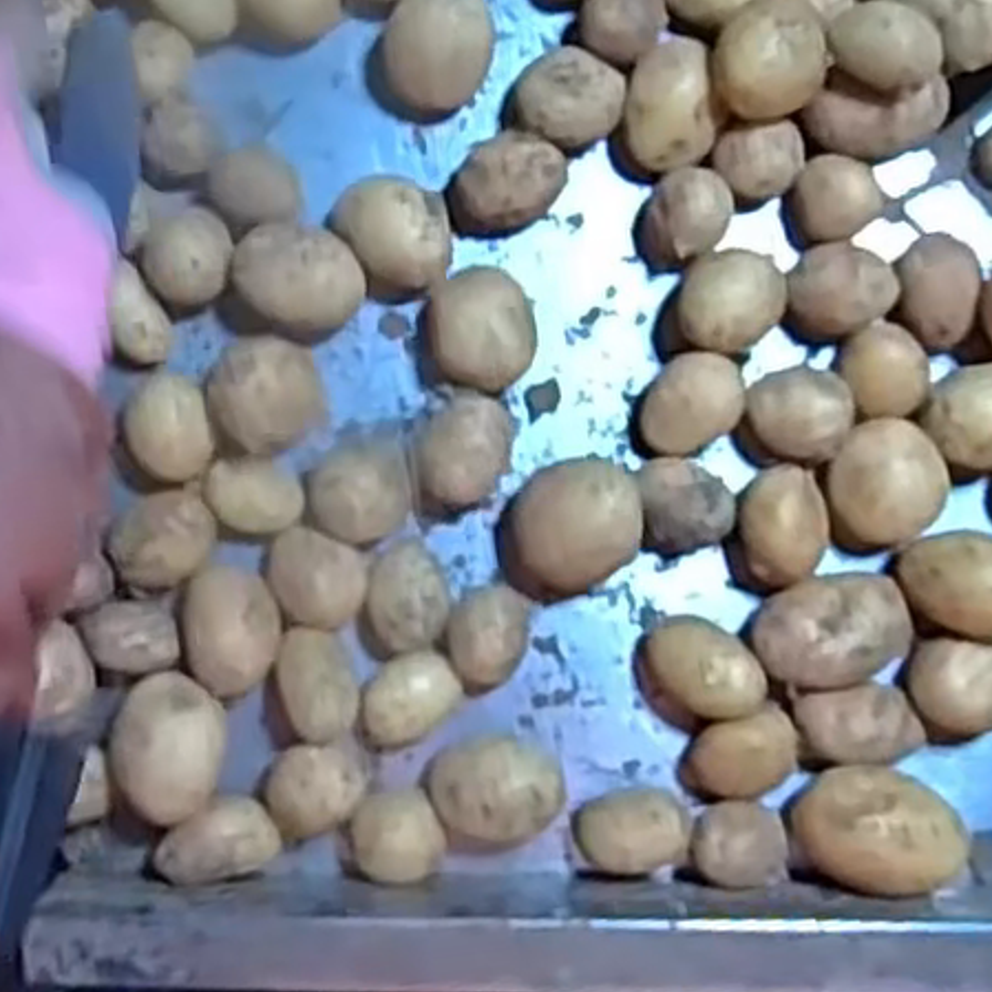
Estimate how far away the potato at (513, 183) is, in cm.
53.7
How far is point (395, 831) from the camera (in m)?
0.50
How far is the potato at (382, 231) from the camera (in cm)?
54.3
